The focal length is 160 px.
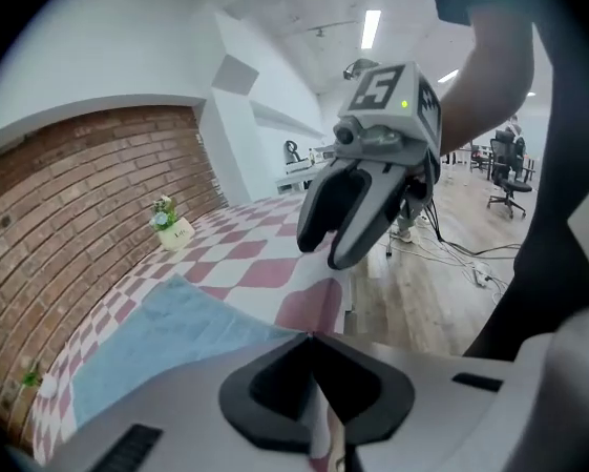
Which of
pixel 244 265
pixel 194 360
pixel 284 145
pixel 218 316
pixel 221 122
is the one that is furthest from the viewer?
pixel 284 145

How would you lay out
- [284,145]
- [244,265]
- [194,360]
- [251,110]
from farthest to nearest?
[284,145], [251,110], [244,265], [194,360]

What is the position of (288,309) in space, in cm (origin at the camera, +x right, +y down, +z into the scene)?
(-0.8, 8.1, 16.4)

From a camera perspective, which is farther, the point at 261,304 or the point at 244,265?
the point at 244,265

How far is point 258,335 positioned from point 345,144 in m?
0.217

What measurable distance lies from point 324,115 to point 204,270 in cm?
555.6

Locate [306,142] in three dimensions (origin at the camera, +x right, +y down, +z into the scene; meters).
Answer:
(0.217, -1.976, 3.108)

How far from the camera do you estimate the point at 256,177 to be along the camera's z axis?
111.4 centimetres

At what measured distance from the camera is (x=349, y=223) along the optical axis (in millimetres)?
123

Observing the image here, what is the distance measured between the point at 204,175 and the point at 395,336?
1.477 m

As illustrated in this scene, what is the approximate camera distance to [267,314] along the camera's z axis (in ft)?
0.544

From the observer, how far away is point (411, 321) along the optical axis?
68.3 centimetres

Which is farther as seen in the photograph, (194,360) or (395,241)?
(395,241)

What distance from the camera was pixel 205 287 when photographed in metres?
0.245

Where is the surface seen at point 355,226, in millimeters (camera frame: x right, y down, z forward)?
(47, -8, 117)

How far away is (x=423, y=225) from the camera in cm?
141.1

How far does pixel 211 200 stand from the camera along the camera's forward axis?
0.971 metres

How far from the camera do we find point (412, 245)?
1215 mm

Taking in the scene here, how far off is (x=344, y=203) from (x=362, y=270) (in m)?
1.139

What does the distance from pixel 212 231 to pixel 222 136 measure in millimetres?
716

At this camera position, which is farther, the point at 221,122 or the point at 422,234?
the point at 422,234

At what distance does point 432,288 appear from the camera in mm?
794

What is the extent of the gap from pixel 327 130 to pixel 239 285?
545.4 cm
